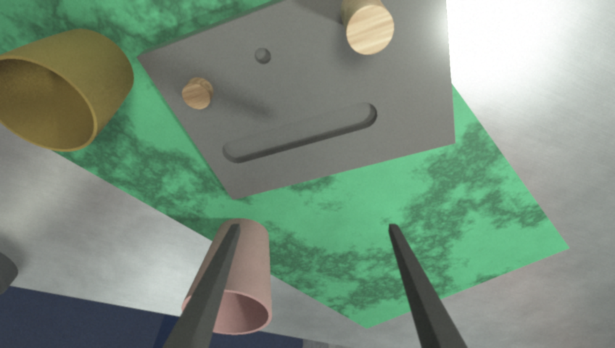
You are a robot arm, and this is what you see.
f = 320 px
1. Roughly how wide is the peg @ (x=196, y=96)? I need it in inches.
approx. 0.7 inches
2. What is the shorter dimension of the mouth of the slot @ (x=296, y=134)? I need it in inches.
approx. 0.9 inches
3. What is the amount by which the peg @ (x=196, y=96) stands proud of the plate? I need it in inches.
approx. 0.4 inches
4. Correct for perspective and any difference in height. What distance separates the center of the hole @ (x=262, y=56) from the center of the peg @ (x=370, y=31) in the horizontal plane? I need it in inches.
approx. 2.6 inches
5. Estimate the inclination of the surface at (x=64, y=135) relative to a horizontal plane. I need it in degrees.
approx. 88°
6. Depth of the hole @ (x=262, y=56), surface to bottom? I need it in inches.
approx. 0.2 inches
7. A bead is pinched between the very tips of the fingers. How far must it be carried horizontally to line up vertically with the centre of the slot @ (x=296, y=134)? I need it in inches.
approx. 0.5 inches
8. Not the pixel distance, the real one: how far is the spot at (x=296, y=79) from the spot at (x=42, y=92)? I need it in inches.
approx. 6.7 inches
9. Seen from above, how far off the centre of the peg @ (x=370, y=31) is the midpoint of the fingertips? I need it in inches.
approx. 3.5 inches
